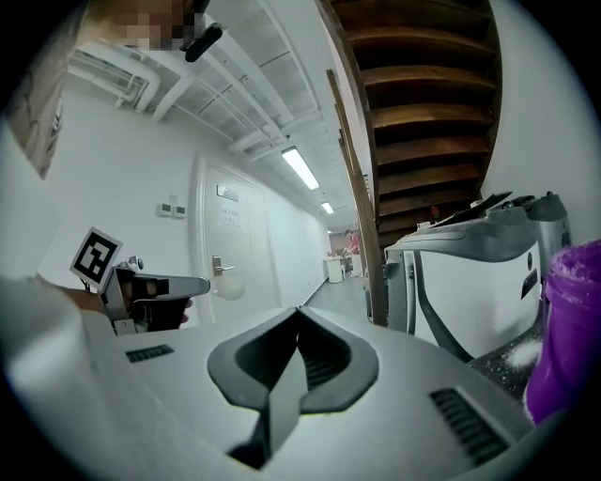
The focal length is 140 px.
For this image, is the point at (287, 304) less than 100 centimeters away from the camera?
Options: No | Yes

No

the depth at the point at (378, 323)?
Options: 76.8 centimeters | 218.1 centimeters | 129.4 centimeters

129.4 centimeters

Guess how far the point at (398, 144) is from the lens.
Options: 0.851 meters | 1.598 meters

0.851 meters

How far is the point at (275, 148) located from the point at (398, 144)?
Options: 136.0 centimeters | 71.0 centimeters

136.0 centimeters

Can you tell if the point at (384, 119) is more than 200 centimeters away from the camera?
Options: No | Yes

No

